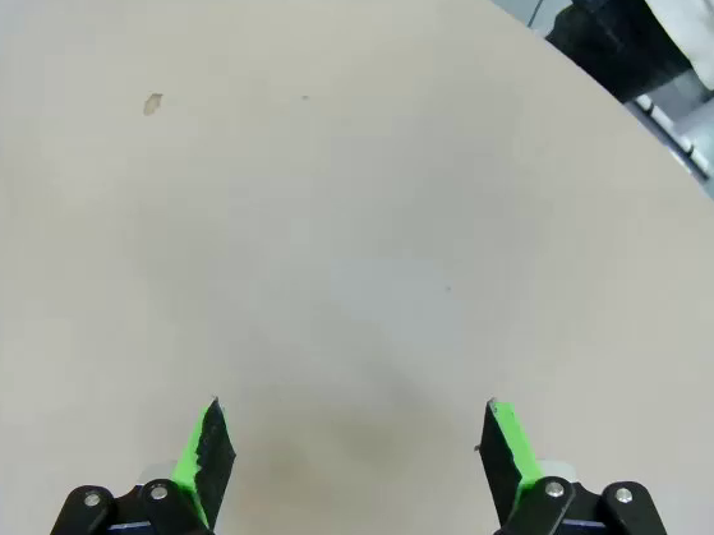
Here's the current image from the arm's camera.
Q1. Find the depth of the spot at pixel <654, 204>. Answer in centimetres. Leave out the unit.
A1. 30.3

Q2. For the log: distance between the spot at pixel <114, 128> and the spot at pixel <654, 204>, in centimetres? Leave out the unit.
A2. 38.3

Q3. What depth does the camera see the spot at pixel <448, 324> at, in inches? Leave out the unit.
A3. 10.2

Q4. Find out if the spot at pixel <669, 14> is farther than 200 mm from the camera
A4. Yes

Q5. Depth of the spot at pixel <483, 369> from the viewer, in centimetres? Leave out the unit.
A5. 25.7

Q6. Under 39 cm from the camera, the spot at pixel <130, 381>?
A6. Yes

